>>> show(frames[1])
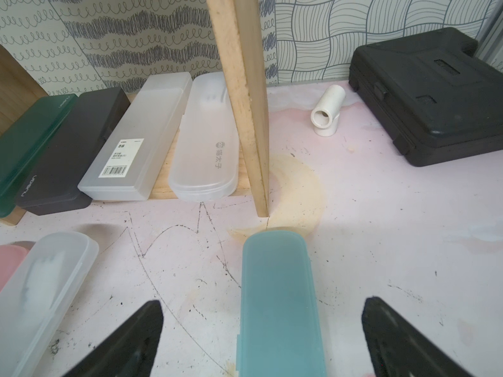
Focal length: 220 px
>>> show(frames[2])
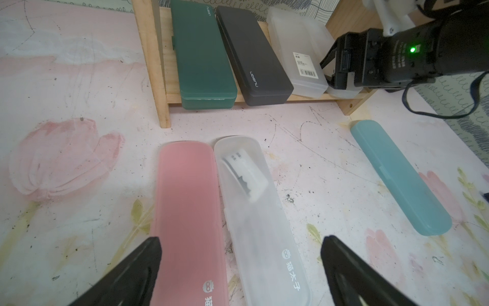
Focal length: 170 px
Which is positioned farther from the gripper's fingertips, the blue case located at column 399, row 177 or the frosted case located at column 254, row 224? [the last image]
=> blue case
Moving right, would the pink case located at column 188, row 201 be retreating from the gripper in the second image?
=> No
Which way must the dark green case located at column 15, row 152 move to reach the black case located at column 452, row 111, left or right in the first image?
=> right
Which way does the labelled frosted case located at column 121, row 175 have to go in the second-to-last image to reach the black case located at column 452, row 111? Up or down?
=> up
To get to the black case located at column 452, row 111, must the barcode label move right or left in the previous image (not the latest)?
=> right
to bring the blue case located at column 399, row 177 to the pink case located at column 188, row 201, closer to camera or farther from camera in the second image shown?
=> closer
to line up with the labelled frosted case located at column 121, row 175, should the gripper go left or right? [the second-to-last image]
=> left
